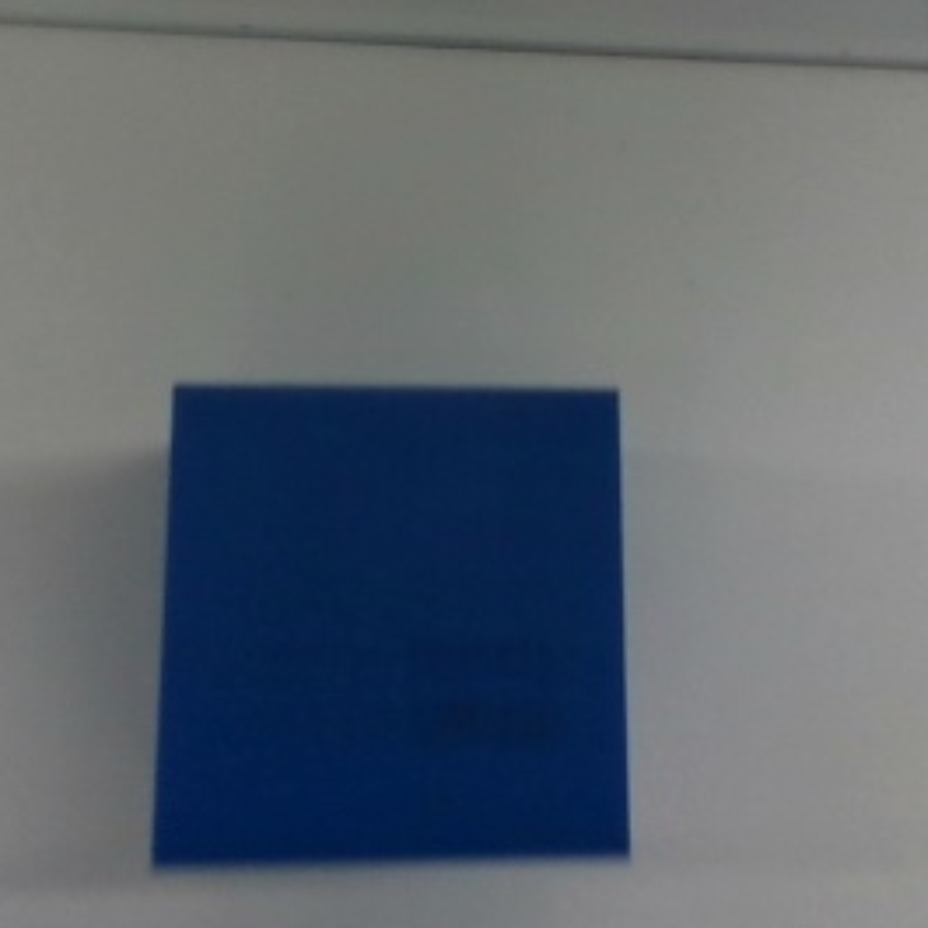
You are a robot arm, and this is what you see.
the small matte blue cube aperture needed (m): 0.052
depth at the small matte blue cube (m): 0.181
